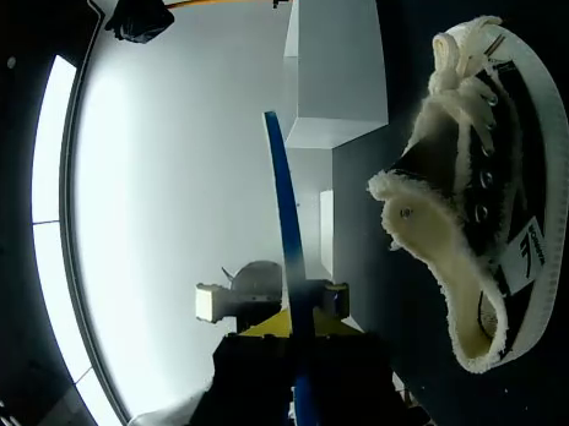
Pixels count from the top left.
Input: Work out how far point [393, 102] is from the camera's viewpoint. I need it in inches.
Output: Approx. 13.2 in.
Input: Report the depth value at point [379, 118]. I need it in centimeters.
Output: Approx. 35.4 cm.
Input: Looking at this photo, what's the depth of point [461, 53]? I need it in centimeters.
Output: Approx. 10.6 cm.
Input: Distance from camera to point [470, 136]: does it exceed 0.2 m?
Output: No.
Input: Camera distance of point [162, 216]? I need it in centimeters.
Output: Approx. 147.6 cm.
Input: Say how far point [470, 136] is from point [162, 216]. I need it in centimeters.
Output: Approx. 161.9 cm.
